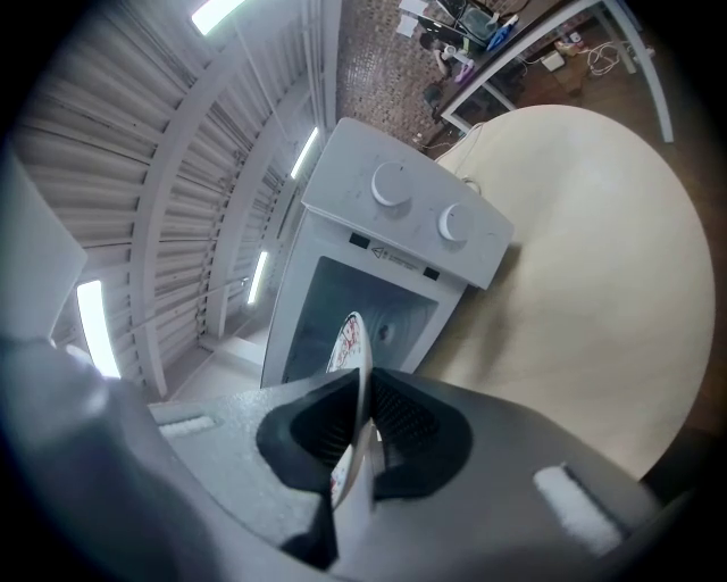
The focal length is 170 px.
- Determine whether the surface at (x=406, y=131) is positioned at a distance of less than 20 feet from the camera. Reply YES or NO.
- YES
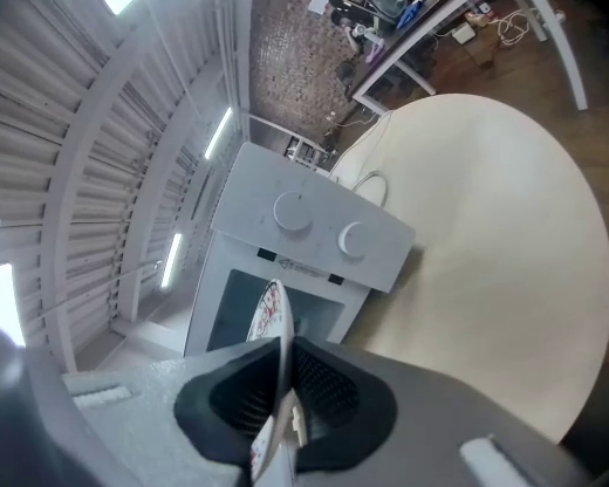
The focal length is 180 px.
- Determine whether the microwave located at (x=314, y=245) is positioned at a distance of less than 1 foot from the camera. Reply YES or NO.
- YES
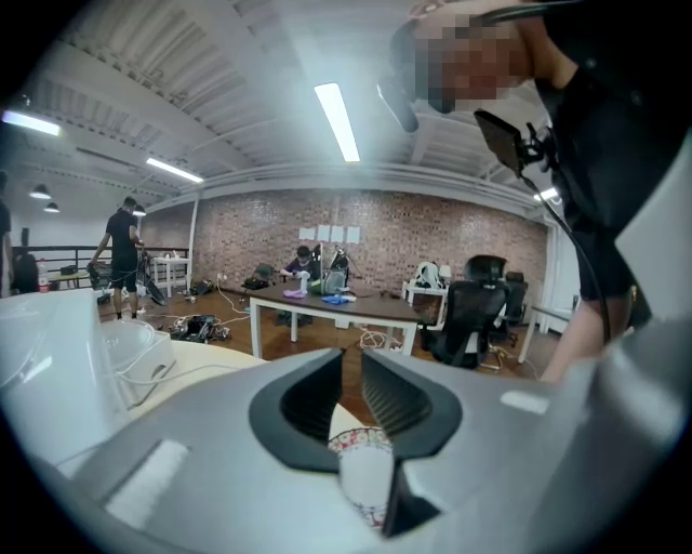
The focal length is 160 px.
- Determine whether the surface at (x=468, y=330) is positioned at a distance of less than 6 feet from the camera. Reply YES or NO.
- YES
